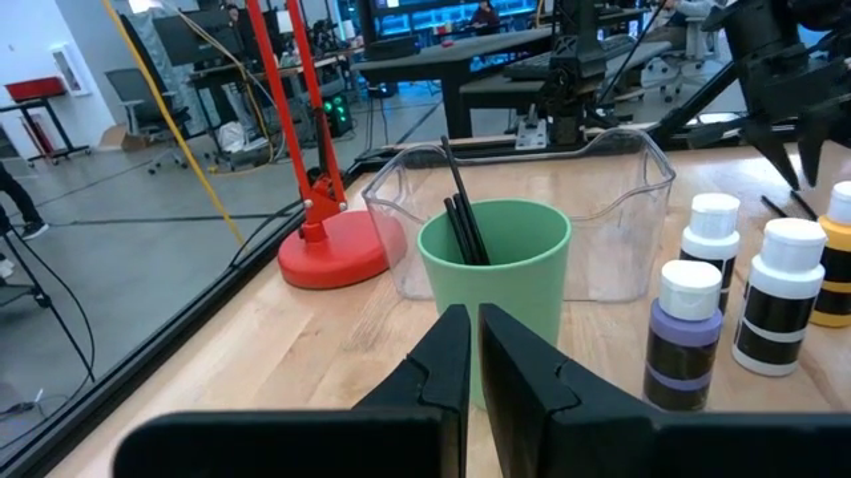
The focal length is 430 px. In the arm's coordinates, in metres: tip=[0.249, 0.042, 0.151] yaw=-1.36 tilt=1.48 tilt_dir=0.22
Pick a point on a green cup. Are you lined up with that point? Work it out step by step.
Green cup: pixel (495, 287)
Where the gripper would land if lowered straight down: below the picture
Gap right in the picture ≈ 0.015 m
Gap up in the picture ≈ 0.096 m
Picture right, in the arm's axes = (cos(yaw), sin(yaw)) = (cos(-1.36), sin(-1.36)) = (0.209, -0.978)
Picture up, in the arm's axes = (-sin(yaw), cos(yaw)) = (0.978, 0.209)
Move = gap right × picture right + gap up × picture up = 0.015 × (0.209, -0.978) + 0.096 × (0.978, 0.209) = (0.097, 0.005) m
Goal = tip + move = (0.249, 0.042) + (0.097, 0.005) = (0.346, 0.047) m
Length of the move = √(0.097² + 0.005²) = 0.097 m
Lined up (within 0.02 m)? 0.097 ≥ 0.02, so no
